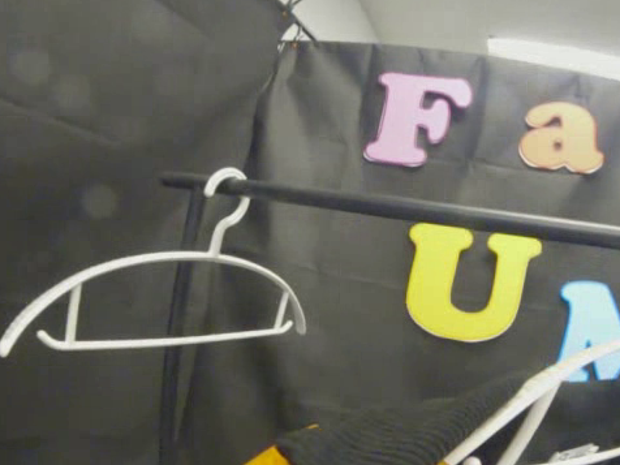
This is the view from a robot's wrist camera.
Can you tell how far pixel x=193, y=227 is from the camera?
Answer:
About 473 mm.
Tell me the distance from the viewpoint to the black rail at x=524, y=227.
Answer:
About 291 mm.
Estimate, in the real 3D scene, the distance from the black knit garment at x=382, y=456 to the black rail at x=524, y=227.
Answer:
About 253 mm.
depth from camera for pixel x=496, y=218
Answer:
About 301 mm.
